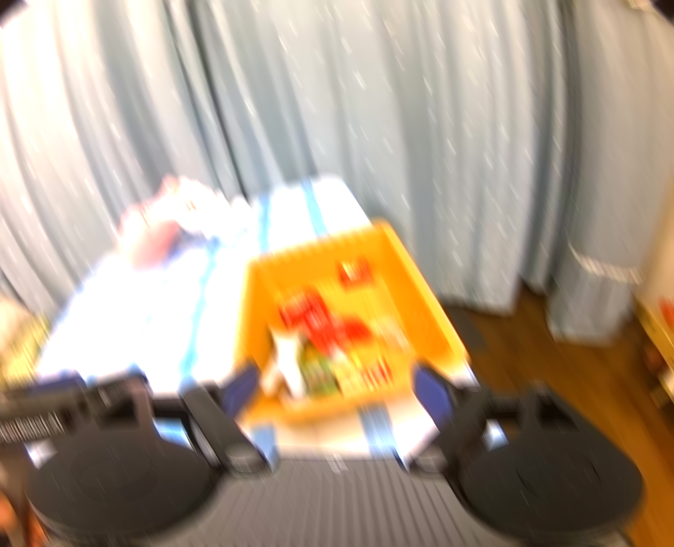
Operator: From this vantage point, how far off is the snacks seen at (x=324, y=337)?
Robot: The camera is 35.5 centimeters from the snacks seen at (x=324, y=337).
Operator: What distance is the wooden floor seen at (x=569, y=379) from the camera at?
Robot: Depth: 95.0 centimeters.
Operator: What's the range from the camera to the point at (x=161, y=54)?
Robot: Close to 53.0 centimeters.
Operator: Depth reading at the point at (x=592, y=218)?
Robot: 78.7 centimeters or so.
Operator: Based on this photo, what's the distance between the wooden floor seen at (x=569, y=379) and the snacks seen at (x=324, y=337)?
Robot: About 113.4 centimeters apart.
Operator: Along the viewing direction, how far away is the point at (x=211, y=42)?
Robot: 58.8 centimeters.
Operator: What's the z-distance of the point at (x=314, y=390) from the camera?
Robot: Roughly 29.2 centimeters from the viewpoint.
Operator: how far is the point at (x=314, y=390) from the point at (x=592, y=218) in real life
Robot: 107.5 centimeters
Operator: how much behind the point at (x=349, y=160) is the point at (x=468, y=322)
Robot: By about 41.2 centimeters.
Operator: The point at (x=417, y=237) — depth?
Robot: Maybe 107.5 centimeters.
